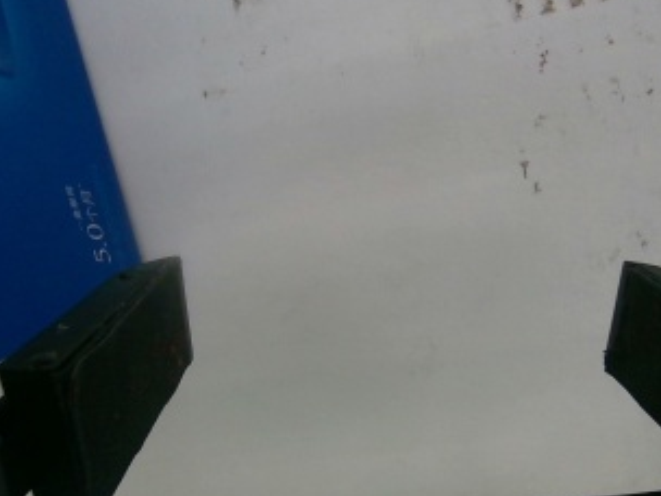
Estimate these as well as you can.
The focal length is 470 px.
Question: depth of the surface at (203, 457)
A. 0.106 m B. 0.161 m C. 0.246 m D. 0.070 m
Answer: C.

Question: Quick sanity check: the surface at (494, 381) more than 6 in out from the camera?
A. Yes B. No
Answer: A.

